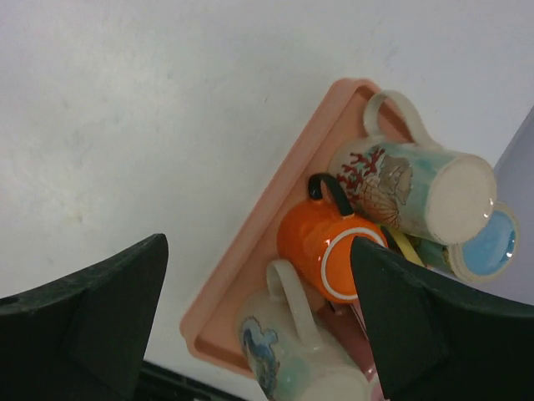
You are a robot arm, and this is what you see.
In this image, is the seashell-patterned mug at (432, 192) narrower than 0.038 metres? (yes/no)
No

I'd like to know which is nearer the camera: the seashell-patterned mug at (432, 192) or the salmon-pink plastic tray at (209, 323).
the seashell-patterned mug

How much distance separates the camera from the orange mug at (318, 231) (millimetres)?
Approximately 304 millimetres.

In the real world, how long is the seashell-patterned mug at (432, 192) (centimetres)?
About 14.4 centimetres.

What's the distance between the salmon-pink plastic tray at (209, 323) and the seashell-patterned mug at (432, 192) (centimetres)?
25.7 centimetres

